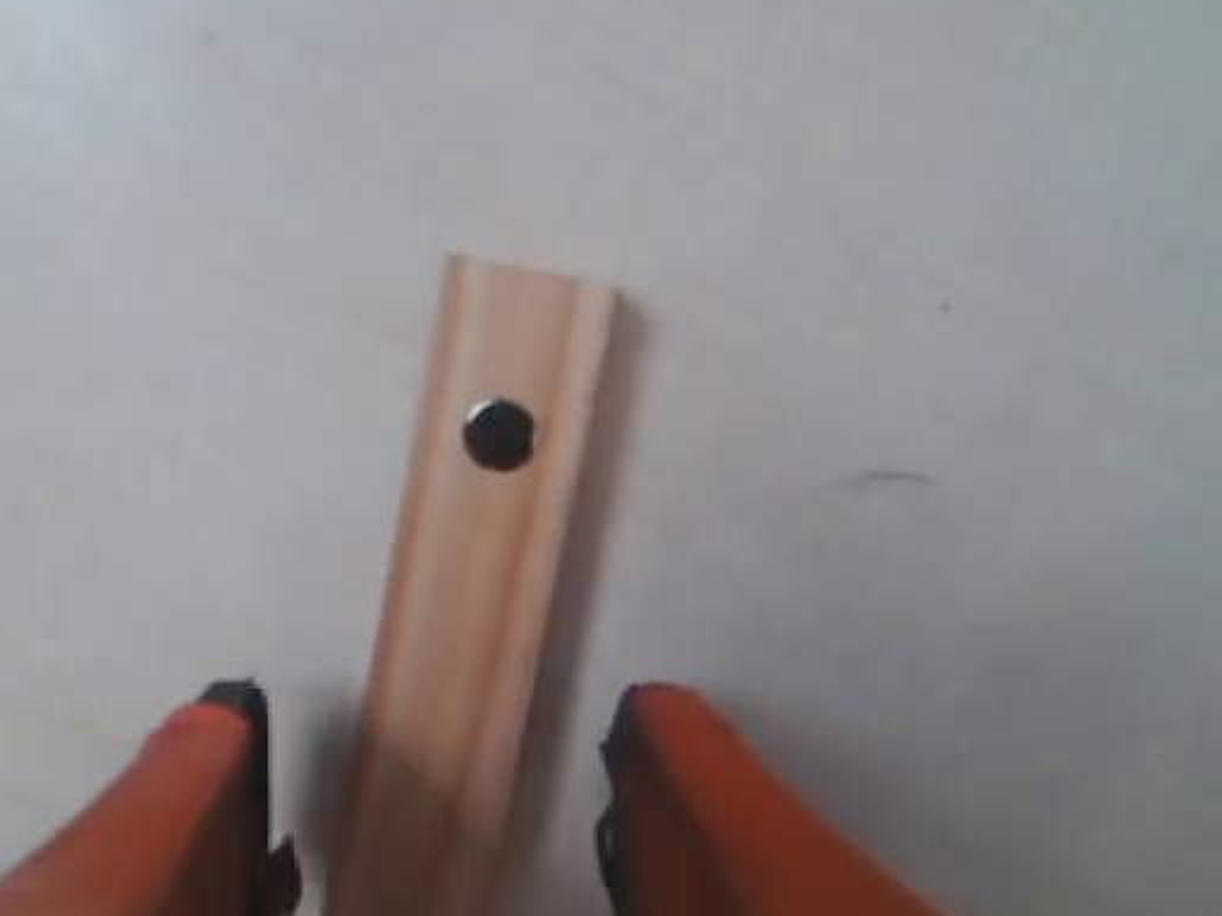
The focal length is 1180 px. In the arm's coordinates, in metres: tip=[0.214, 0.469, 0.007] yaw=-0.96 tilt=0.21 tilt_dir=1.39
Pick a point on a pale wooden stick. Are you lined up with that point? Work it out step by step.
Pale wooden stick: at (491, 527)
Where the gripper would land: (453, 751)
Offset right in the picture ≈ 0.004 m
Offset up in the picture ≈ 0.024 m
Picture right, in the arm's axes = (cos(yaw), sin(yaw)) = (cos(-0.96), sin(-0.96)) = (0.574, -0.819)
Picture up, in the arm's axes = (-sin(yaw), cos(yaw)) = (0.819, 0.574)
Move = offset right × picture right + offset up × picture up = 0.004 × (0.574, -0.819) + 0.024 × (0.819, 0.574) = (0.022, 0.011) m
Target = tip + move = (0.214, 0.469) + (0.022, 0.011) = (0.236, 0.480) m
Distance to move = √(0.022² + 0.011²) = 0.025 m
Lined up (within 0.02 m)? 0.025 ≥ 0.02, so no
